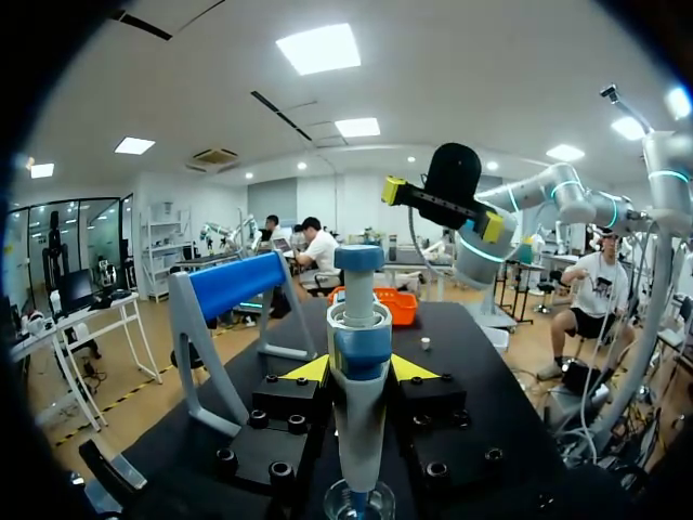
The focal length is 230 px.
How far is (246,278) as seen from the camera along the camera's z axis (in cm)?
36.5

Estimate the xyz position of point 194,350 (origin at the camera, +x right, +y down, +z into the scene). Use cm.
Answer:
(-106.2, 51.5, 115.6)

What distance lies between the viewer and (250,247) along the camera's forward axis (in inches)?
121.82

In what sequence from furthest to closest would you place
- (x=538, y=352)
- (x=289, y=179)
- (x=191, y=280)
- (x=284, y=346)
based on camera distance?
(x=289, y=179) → (x=538, y=352) → (x=284, y=346) → (x=191, y=280)

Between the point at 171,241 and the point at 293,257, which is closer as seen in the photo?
the point at 293,257

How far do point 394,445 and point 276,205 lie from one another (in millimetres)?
6025

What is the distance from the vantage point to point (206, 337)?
0.782 ft

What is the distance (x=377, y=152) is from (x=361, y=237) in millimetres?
1707

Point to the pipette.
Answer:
[358,325]

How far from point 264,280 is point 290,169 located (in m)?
5.084

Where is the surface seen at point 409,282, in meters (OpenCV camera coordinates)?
(0.764, 0.161, 3.318)

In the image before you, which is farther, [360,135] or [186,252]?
[186,252]

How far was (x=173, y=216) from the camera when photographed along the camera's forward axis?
11.622 ft

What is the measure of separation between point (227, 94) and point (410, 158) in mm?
3637

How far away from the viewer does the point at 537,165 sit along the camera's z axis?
129.56 inches

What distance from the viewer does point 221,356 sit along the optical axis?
5.706 ft

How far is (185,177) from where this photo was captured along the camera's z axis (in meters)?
3.693

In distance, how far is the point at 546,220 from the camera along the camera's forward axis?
15.402 ft
